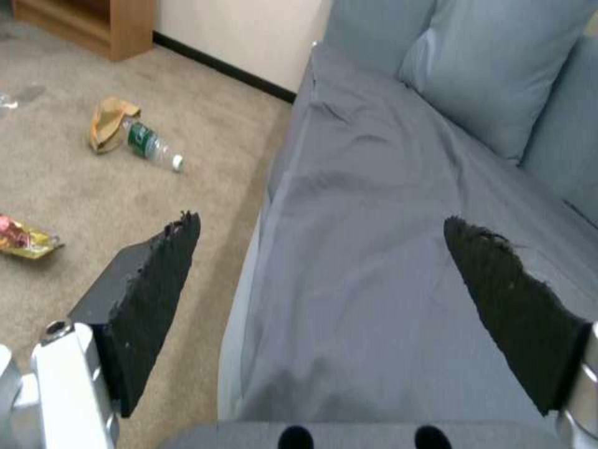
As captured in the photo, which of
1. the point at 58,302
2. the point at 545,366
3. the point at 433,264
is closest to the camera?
the point at 545,366

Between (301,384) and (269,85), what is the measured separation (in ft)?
5.188

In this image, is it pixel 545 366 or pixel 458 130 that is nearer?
pixel 545 366

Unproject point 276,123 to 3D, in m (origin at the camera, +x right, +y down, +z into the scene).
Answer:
(-0.107, -0.356, 1.397)

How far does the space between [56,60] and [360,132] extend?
117.5 cm

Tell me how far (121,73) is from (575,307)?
1458 millimetres

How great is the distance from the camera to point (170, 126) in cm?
105.1

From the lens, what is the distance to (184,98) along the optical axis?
1244 millimetres

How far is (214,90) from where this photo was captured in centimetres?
141.1

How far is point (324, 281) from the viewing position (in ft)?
0.822

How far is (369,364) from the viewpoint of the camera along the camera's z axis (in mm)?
212

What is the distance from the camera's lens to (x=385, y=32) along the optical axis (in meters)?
1.302

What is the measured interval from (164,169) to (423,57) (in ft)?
3.202

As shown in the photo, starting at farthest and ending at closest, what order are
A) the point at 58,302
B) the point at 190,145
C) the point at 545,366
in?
the point at 190,145 → the point at 58,302 → the point at 545,366

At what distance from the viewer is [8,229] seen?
55.8 cm

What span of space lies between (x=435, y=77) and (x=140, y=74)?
3.827 ft

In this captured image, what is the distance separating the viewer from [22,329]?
0.466 meters

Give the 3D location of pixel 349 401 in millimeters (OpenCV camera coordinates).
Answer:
(31, 83, 191)

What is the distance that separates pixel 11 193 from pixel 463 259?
33.44 inches

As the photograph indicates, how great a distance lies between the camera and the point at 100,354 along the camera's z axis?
7.2 cm

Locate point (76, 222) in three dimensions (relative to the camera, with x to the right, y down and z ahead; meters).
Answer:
(-0.474, -0.006, 0.636)

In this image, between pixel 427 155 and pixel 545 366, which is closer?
pixel 545 366
